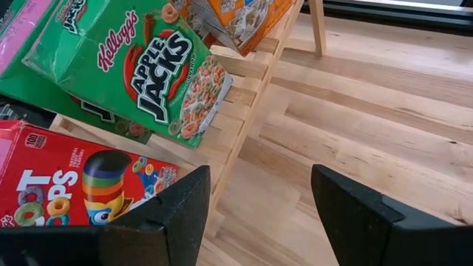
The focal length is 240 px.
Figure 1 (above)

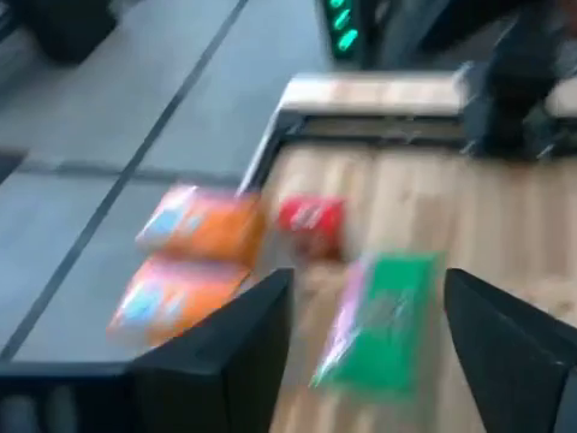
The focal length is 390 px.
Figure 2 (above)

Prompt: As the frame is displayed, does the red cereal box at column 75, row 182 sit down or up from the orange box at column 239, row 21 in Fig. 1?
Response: down

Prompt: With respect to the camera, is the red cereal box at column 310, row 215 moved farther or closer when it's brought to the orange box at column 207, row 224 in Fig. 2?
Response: closer

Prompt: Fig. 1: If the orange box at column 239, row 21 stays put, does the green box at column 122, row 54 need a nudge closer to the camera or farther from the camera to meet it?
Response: farther

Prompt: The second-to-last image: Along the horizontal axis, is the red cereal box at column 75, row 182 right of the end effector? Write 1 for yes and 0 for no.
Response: 0

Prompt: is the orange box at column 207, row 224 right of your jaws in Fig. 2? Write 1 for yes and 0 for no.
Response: 0

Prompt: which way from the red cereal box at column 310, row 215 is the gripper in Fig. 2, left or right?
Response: right

